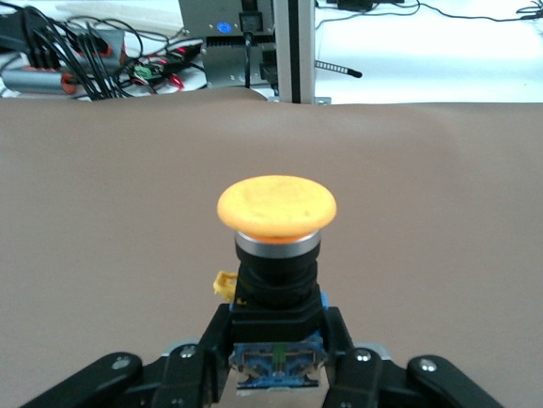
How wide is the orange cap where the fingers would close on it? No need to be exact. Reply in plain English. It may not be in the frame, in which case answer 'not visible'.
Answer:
4 centimeters wide.
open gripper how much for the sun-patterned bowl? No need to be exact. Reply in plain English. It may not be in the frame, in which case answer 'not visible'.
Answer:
not visible
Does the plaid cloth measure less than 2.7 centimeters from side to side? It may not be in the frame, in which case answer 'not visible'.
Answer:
not visible
